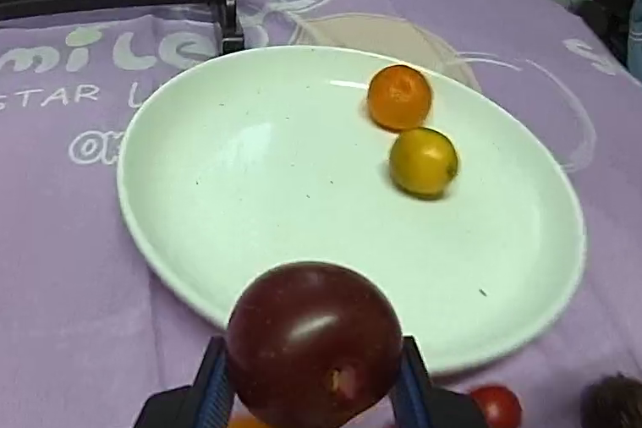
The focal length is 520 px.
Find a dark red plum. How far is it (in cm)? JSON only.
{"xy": [314, 349], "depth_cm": 9.6}
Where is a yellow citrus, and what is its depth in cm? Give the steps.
Position in the image: (424, 163)
Edge pixels: (389, 153), (457, 173)
Size in the image = √((457 − 389)² + (173 − 153)²) = 71 px
Actual size ≈ 4.0 cm
Distance = focal length × actual size / size in the image = 520 × 4.0 / 71 = 29.3 cm
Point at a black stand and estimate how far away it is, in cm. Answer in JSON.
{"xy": [39, 2], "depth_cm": 36.6}
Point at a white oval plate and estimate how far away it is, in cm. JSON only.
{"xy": [242, 180], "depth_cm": 28.9}
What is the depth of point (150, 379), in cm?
20.0
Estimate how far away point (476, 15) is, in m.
0.495
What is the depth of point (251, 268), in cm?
24.7
